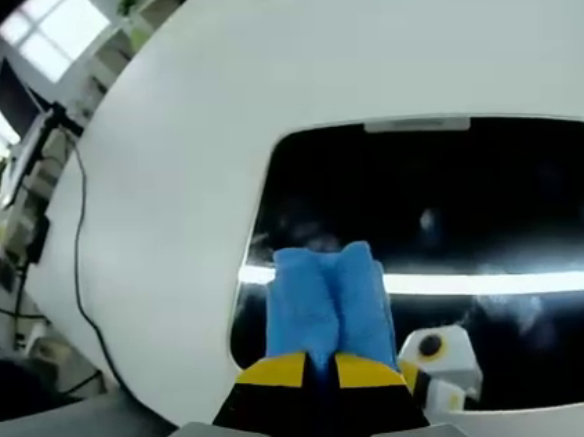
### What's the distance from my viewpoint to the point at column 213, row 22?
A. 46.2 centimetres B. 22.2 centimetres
A

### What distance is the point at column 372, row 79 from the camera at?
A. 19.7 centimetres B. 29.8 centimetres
A

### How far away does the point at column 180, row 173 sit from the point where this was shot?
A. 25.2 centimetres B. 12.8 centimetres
A

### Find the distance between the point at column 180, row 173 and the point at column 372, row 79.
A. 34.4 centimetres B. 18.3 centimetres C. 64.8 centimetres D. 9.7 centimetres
B

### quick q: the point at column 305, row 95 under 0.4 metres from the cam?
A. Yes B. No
A

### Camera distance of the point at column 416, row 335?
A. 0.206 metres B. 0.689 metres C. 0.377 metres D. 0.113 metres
D

